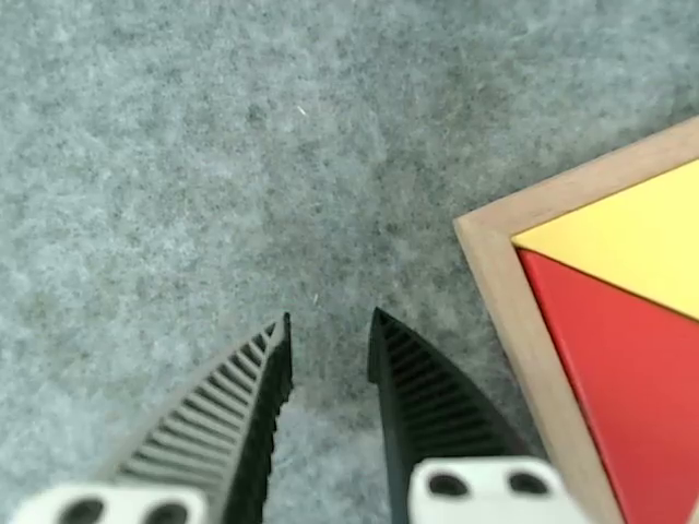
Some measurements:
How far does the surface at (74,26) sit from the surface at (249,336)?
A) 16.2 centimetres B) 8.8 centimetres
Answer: B
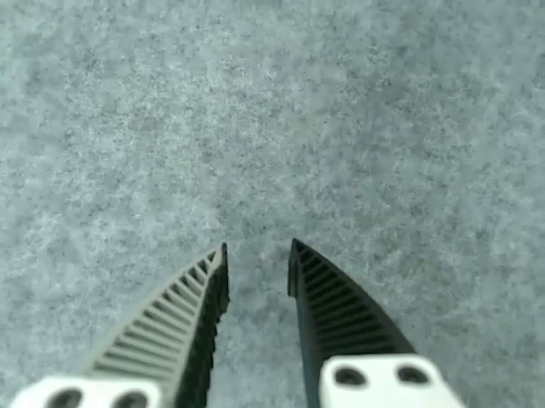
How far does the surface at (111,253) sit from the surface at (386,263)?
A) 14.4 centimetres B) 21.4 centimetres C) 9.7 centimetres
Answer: C
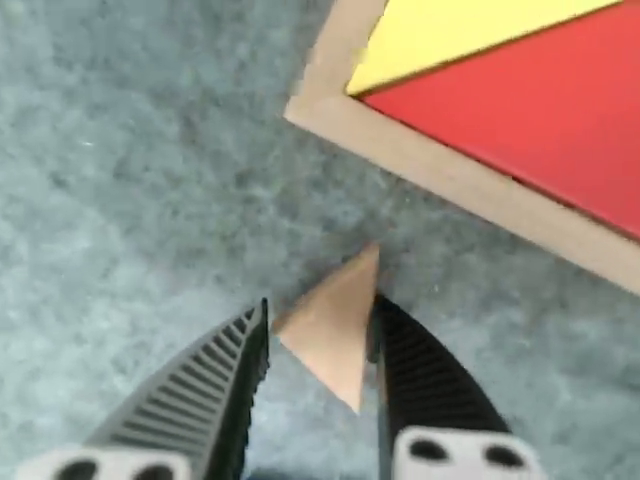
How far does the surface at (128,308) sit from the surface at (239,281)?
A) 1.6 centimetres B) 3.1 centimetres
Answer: B
